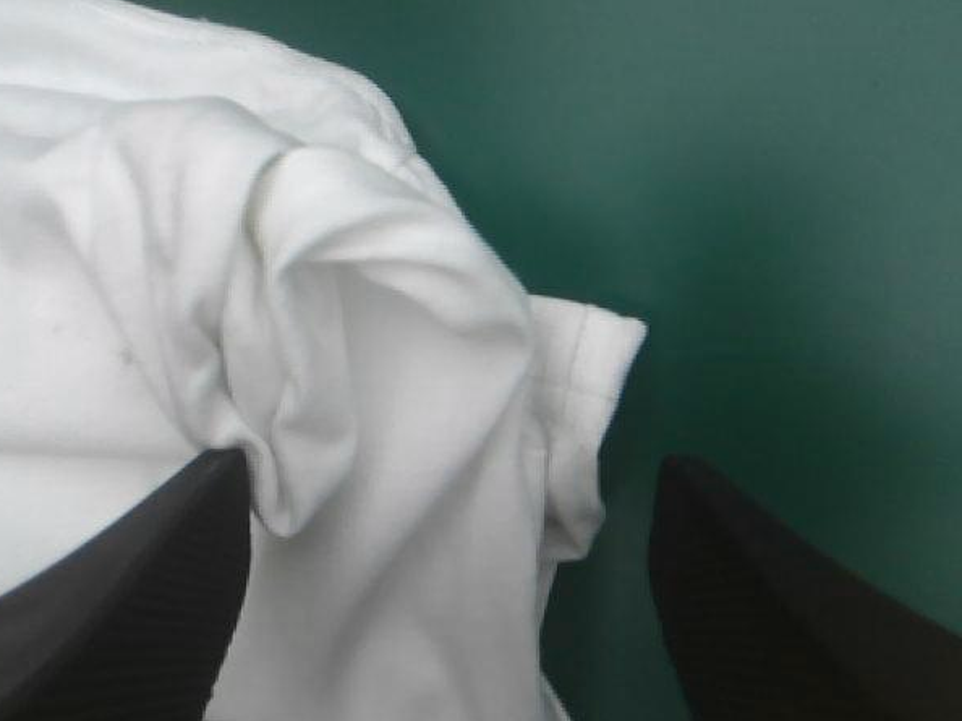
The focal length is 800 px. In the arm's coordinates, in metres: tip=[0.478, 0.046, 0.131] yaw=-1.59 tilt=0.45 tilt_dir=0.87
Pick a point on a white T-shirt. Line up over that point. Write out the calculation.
White T-shirt: at (196, 247)
Going straight down, the gripper lands at: (467, 493)
Offset right in the picture ≈ -0.036 m
Offset up in the picture ≈ 0.039 m
Picture right, in the arm's axes = (cos(yaw), sin(yaw)) = (cos(-1.59), sin(-1.59)) = (-0.019, -1.000)
Picture up, in the arm's axes = (-sin(yaw), cos(yaw)) = (1.000, -0.019)
Move = offset right * picture right + offset up * picture up = -0.036 * (-0.019, -1.000) + 0.039 * (1.000, -0.019) = (0.040, 0.035) m
New position = tip + move = (0.478, 0.046) + (0.040, 0.035) = (0.518, 0.081) m
Length of the move = sqrt(0.040^2 + 0.035^2) = 0.053 m
Lined up to begin with (within 0.02 m)? 0.053 >= 0.02, so no
